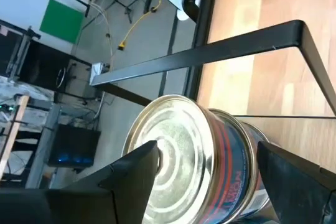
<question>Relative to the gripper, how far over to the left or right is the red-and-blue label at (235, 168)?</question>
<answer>right by 1.3 cm</answer>
